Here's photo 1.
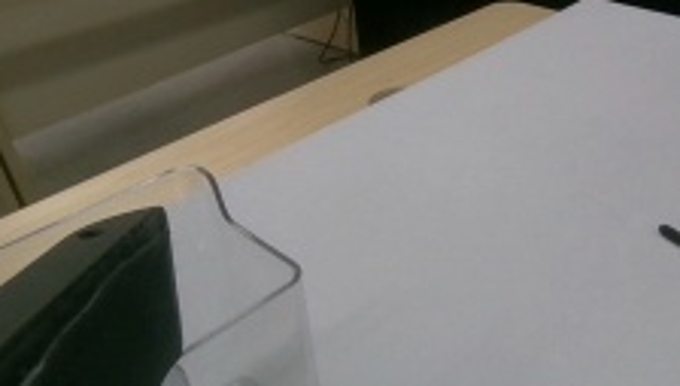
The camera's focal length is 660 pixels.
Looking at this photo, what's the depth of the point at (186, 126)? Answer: ~1.83 m.
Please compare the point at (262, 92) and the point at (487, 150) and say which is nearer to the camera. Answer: The point at (487, 150).
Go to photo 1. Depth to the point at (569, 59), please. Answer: ~0.51 m.
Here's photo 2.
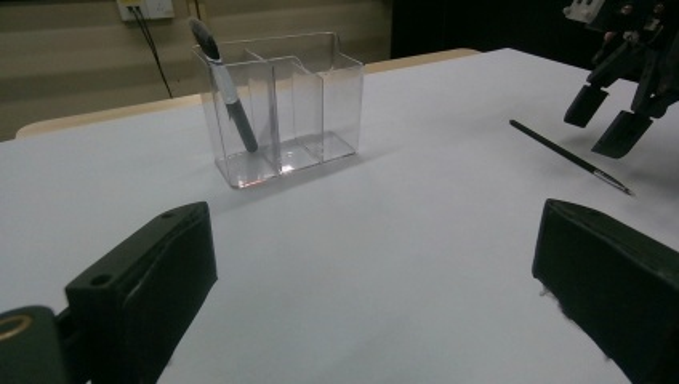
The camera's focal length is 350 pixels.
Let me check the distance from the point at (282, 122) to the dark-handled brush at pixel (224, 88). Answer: ~0.05 m.
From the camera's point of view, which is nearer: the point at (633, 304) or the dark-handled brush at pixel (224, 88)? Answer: The point at (633, 304).
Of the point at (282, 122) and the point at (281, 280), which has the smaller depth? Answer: The point at (281, 280).
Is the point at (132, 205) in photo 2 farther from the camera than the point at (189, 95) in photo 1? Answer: No.
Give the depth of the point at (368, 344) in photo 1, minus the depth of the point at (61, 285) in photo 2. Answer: 0.08 m.
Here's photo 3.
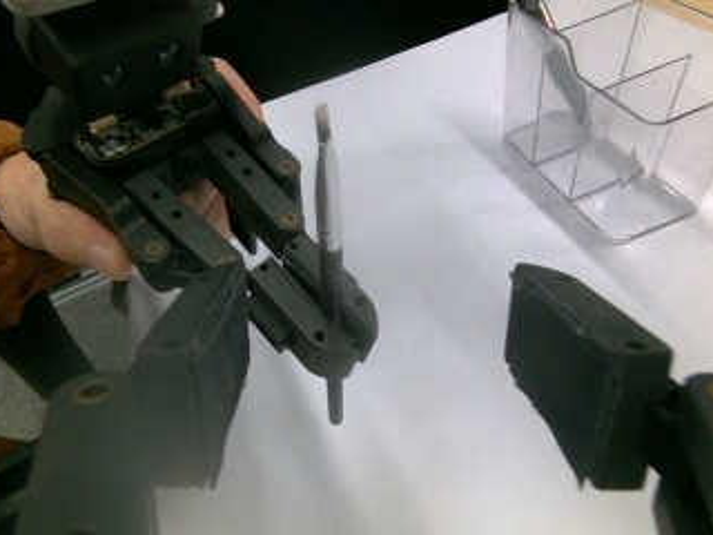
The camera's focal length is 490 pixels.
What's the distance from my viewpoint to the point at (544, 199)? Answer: ~0.32 m.
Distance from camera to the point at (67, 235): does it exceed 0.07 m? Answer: Yes.
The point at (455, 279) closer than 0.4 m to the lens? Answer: Yes.
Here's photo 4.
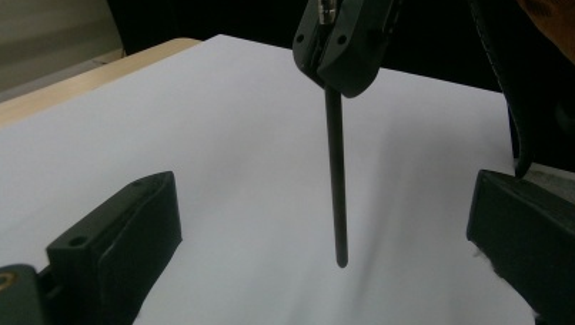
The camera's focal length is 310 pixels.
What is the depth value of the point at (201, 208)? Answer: ~0.25 m.
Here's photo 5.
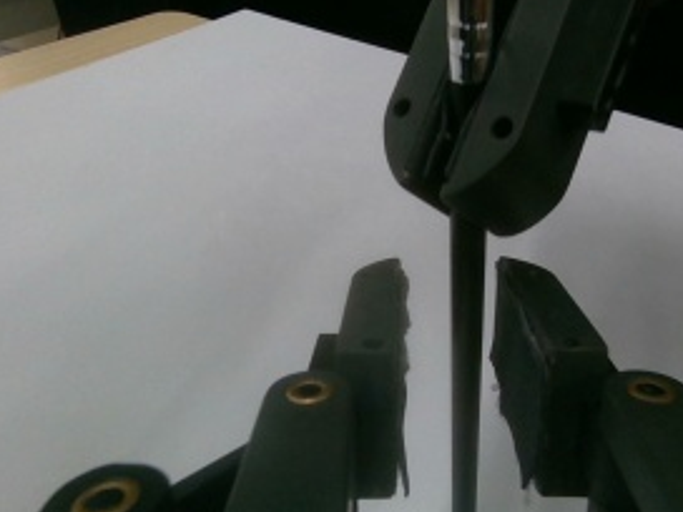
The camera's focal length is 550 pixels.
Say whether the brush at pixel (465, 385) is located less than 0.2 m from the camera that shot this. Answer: Yes.
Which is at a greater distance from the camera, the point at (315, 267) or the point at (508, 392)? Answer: The point at (315, 267).
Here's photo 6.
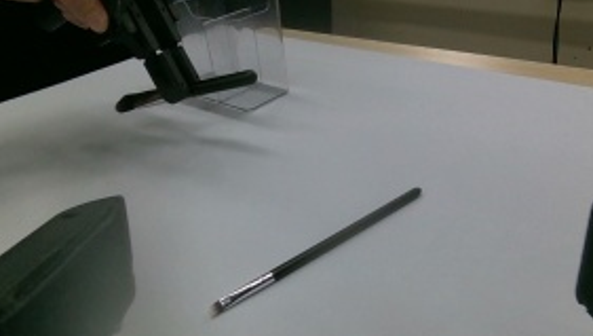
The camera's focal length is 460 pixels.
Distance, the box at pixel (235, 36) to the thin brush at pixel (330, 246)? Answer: ~0.22 m.
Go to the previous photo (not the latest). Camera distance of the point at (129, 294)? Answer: ~0.25 m.
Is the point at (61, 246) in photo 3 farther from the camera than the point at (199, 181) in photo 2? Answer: No.
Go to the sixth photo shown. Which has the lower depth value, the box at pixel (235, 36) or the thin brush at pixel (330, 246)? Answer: The thin brush.
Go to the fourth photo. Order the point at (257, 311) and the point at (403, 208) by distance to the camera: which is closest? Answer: The point at (257, 311).
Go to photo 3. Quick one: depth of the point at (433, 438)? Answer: ~0.24 m.
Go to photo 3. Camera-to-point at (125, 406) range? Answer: ~0.06 m.
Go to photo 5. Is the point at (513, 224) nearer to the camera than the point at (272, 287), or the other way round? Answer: The point at (513, 224).
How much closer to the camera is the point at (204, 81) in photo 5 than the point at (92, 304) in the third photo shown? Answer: 0.90 m.
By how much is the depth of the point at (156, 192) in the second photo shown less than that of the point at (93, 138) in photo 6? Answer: 0.15 m.
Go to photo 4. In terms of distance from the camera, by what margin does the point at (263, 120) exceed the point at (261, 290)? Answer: ~0.16 m.
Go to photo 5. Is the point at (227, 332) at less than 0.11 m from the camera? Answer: No.
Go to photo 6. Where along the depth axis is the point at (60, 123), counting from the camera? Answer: ~0.47 m.
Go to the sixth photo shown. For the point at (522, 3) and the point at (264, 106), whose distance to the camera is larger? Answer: The point at (522, 3).
